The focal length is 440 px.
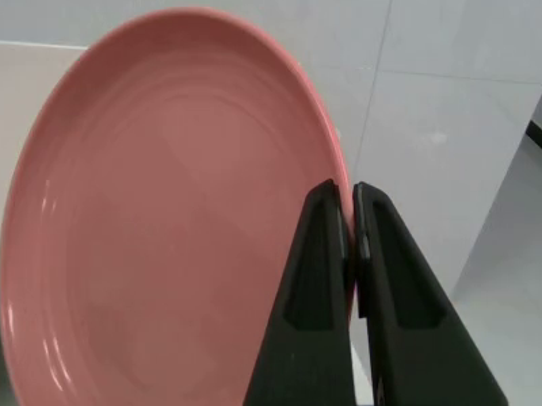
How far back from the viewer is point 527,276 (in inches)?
54.73

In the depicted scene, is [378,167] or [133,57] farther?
[378,167]

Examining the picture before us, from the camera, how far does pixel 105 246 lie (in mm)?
190

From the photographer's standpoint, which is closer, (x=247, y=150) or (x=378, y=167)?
(x=247, y=150)

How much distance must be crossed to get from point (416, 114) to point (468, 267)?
2.187 feet

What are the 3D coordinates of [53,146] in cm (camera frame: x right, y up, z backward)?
(-8.8, 2.3, -18.9)

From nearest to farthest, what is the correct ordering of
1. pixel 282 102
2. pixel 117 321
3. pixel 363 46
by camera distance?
pixel 282 102, pixel 117 321, pixel 363 46

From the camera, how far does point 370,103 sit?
3.248ft

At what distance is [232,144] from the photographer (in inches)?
6.27

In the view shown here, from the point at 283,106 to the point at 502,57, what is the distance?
0.968m

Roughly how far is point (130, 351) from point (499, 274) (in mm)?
1470

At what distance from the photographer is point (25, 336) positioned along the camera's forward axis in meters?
0.191

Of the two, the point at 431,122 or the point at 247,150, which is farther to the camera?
the point at 431,122

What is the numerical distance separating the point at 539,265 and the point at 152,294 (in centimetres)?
158.2

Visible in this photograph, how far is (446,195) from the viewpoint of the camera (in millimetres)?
1178

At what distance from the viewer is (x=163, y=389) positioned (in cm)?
17.4

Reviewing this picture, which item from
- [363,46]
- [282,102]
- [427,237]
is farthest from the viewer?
[427,237]

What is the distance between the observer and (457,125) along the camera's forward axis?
40.62 inches

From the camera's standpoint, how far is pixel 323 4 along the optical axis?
0.851 meters

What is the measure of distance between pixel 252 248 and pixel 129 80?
8.1 centimetres

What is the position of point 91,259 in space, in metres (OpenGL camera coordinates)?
(-0.075, -0.024, -0.193)

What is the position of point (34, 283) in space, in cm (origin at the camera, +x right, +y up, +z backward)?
(-9.9, -3.4, -19.7)

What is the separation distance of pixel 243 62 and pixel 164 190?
5.9 centimetres
